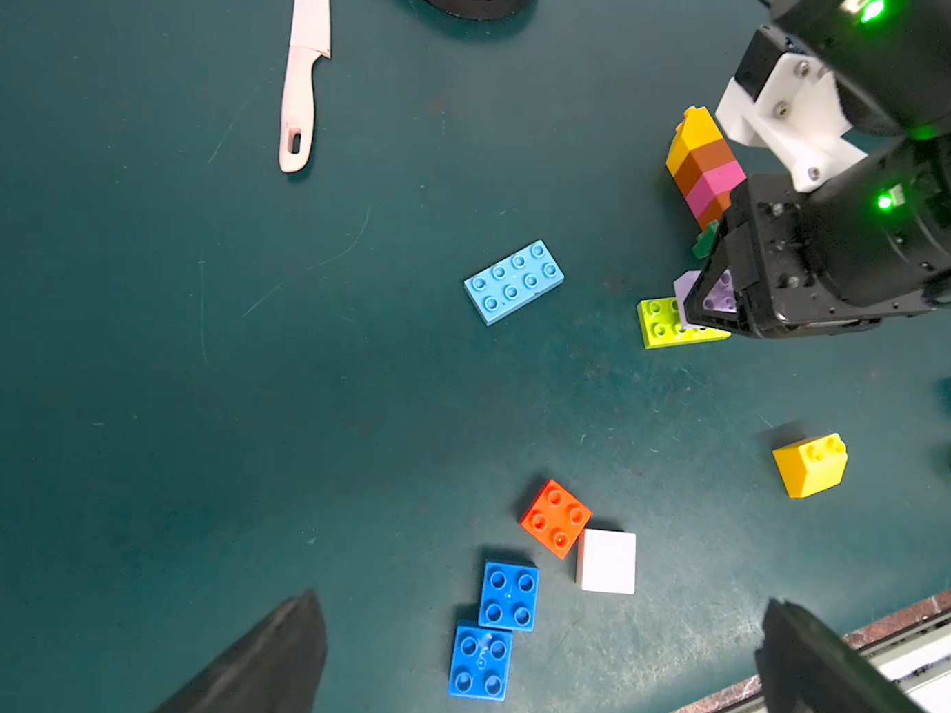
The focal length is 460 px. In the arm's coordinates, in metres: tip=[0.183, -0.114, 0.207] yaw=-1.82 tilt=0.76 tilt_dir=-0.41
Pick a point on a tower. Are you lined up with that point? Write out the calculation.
Tower: pixel (705, 161)
Going straight down, the gripper lands at: (495, 553)
Gap right in the picture ≈ 0.140 m
Gap up in the picture ≈ 0.247 m
Picture right, in the arm's axes = (cos(yaw), sin(yaw)) = (cos(-1.82), sin(-1.82)) = (-0.247, -0.969)
Picture up, in the arm's axes = (-sin(yaw), cos(yaw)) = (0.969, -0.247)
Move = gap right · picture right + gap up · picture up = 0.140 · (-0.247, -0.969) + 0.247 · (0.969, -0.247) = (0.205, -0.197) m
Goal = tip + move = (0.183, -0.114) + (0.205, -0.197) = (0.388, -0.311) m
Distance to move = √(0.205² + (-0.197)²) = 0.284 m
Lined up (within 0.02 m)? 0.284 ≥ 0.02, so no
